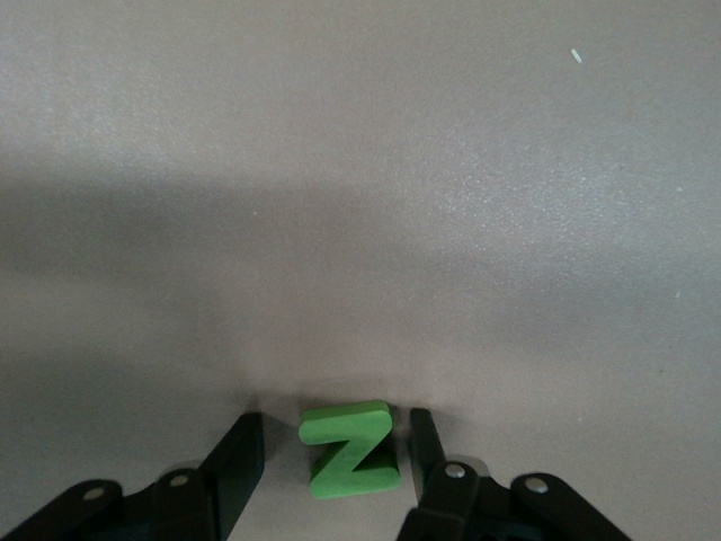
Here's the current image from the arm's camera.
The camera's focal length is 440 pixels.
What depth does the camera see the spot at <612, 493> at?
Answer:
0.158 m
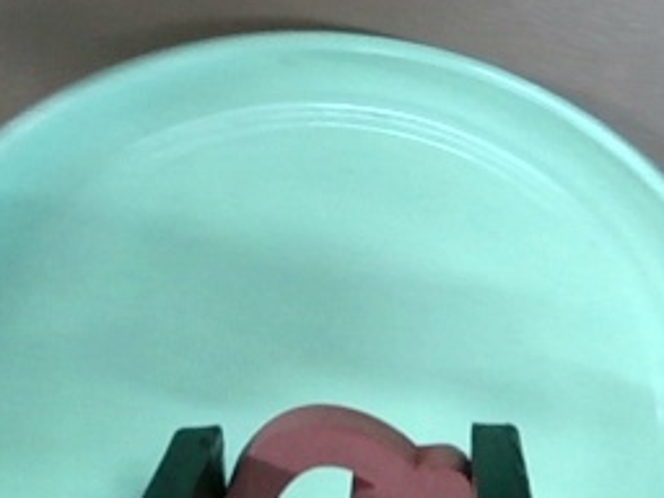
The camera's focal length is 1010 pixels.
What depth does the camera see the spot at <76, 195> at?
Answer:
0.213 m
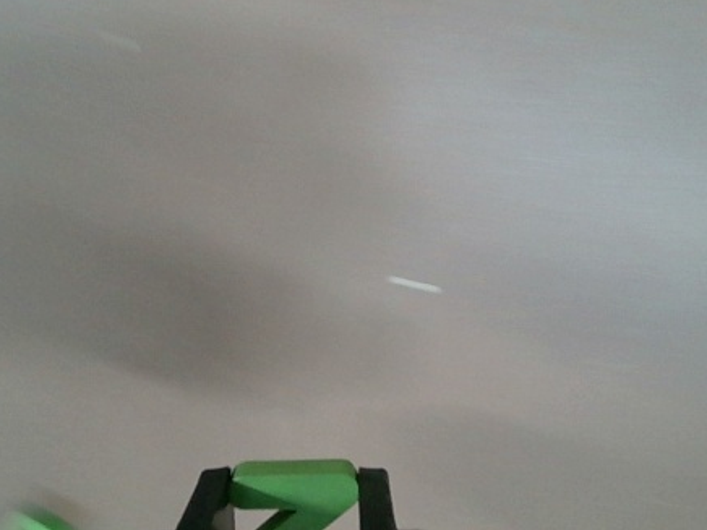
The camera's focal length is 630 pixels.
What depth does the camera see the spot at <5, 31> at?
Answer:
0.208 m
